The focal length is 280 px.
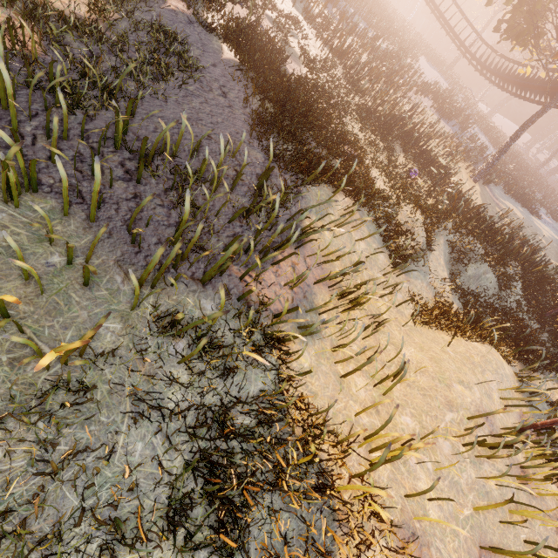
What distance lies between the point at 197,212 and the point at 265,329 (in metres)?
2.46

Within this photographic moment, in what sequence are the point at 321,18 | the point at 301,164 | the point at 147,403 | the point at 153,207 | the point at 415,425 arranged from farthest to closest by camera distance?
the point at 321,18, the point at 301,164, the point at 415,425, the point at 153,207, the point at 147,403

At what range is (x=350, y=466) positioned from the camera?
4848mm

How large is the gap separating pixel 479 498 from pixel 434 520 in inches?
88.2

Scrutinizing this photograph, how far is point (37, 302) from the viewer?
11.1 ft

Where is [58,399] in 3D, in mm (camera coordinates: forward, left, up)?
(3055, 2410, -1322)

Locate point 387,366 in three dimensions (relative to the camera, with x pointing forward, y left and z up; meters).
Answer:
(7.29, -2.84, -2.29)

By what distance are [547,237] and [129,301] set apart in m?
35.1

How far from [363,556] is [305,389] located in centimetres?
245

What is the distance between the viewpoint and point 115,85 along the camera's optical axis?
595 centimetres

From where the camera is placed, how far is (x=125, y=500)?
2.96 metres

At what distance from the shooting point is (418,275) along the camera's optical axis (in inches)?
447

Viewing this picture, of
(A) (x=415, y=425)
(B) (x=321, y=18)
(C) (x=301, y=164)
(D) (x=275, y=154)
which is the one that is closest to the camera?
(A) (x=415, y=425)

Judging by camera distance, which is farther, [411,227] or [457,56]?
[457,56]

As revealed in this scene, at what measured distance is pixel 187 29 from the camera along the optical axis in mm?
8961

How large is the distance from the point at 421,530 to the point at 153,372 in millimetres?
5138

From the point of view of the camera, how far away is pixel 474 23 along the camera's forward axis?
2625 inches

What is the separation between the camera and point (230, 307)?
16.0 feet

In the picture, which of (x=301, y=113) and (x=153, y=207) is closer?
(x=153, y=207)

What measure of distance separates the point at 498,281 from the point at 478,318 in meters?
3.37

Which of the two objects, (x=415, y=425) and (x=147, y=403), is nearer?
(x=147, y=403)

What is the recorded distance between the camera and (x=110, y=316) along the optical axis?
3.75m

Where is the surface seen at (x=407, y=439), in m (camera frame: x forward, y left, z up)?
(5.80, -2.67, -3.34)
